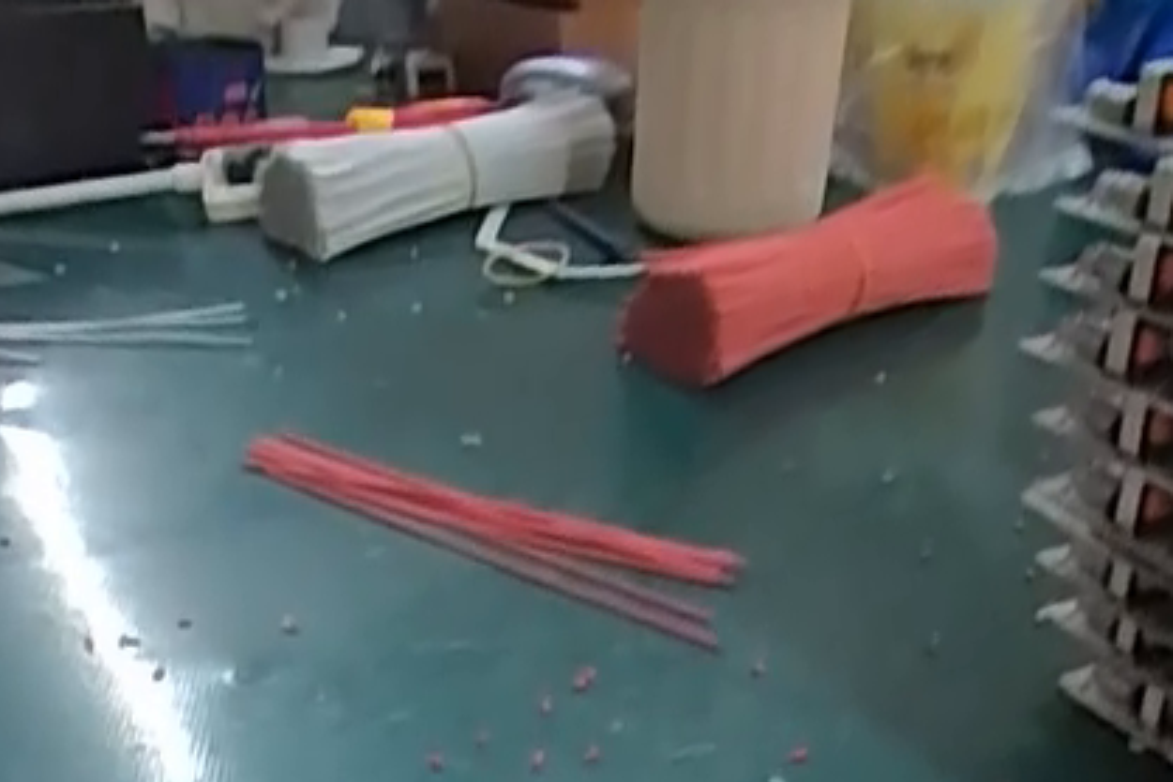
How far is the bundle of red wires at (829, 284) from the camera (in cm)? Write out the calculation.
Endpoints: (620, 336), (995, 228)
True size ≈ 11.7 cm
Size in the image = √((995 − 620)² + (336 − 228)²) = 390 px
Focal length ≈ 1620 px
Distance from the camera = focal length × true size / size in the image = 1620 × 11.7 / 390 = 48.6 cm
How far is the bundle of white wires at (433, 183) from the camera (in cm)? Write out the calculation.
Endpoints: (259, 211), (617, 145)
True size ≈ 13.1 cm
Size in the image = √((617 − 259)² + (211 − 145)²) = 364 px
Distance from the camera = focal length × true size / size in the image = 1620 × 13.1 / 364 = 58.3 cm
